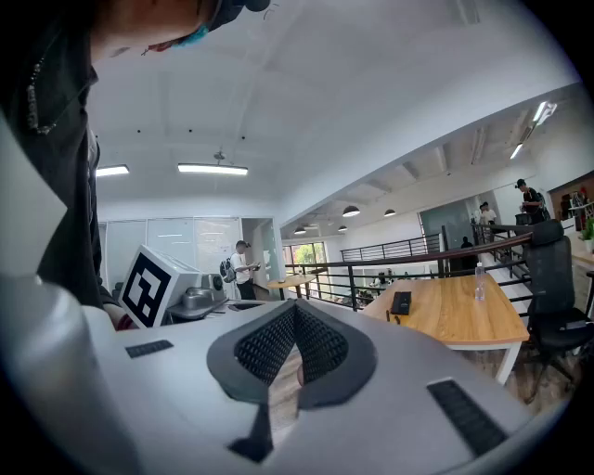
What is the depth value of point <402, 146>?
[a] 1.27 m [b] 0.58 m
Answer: a
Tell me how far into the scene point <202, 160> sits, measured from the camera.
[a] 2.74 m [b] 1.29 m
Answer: a
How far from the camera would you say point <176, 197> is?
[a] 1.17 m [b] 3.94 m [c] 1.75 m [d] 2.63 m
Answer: d
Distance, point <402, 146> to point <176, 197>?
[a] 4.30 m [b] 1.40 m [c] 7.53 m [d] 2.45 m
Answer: a
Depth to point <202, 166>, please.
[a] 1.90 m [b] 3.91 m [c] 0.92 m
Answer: a
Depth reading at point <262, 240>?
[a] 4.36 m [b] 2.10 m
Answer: a
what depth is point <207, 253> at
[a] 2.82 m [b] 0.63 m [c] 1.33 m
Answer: a
